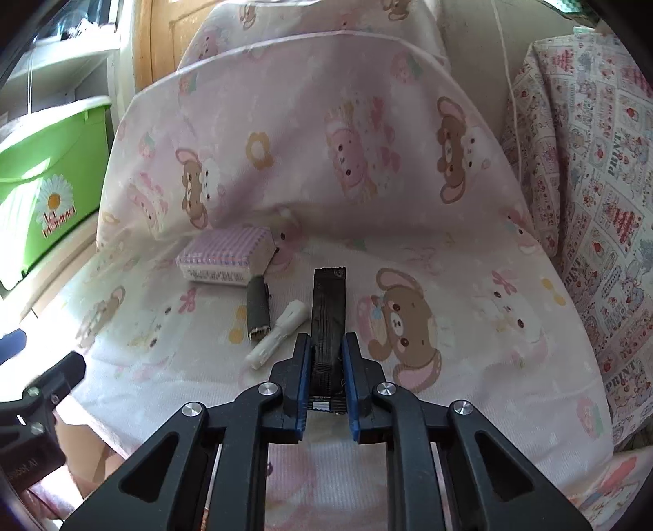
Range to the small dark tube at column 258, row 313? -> Approximately 15.3 cm.
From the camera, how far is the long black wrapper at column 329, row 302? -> That's 14.3 cm.
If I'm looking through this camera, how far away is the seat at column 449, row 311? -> Close to 15.8 cm.
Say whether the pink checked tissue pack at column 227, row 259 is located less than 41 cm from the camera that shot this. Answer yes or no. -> yes
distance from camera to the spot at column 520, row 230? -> About 21.5 cm from the camera.
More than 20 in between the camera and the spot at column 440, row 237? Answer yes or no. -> no
